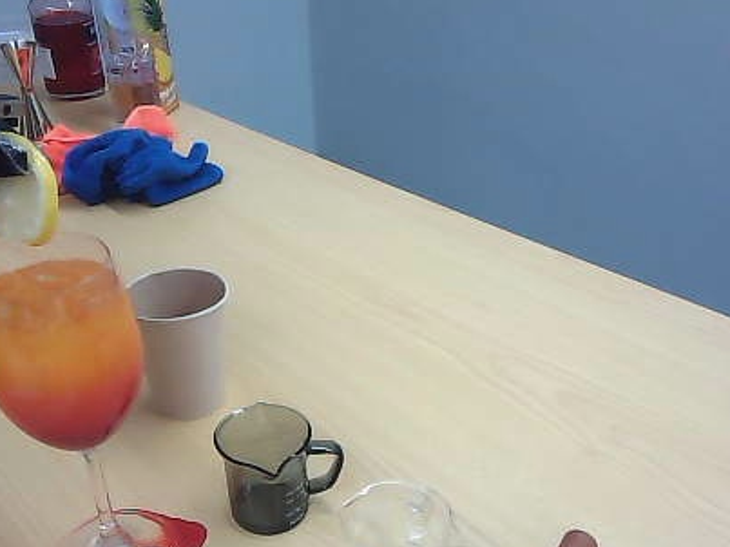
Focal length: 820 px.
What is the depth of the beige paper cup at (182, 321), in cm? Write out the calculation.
Real size ≈ 11.0 cm
Edge pixels: (175, 268), (197, 416)
Size in the image = √((197 − 175)² + (416 − 268)²) = 150 px
Distance = focal length × real size ÷ size in the image = 820 × 11.0 ÷ 150 = 60.1 cm
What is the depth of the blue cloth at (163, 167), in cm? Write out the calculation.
Real size ≈ 17.2 cm
Edge pixels: (64, 165), (220, 169)
Size in the image = √((220 − 64)² + (169 − 165)²) = 156 px
Distance = focal length × real size ÷ size in the image = 820 × 17.2 ÷ 156 = 90.4 cm
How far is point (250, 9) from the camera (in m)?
2.134
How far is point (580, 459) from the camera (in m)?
0.564
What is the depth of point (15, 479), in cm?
56.2
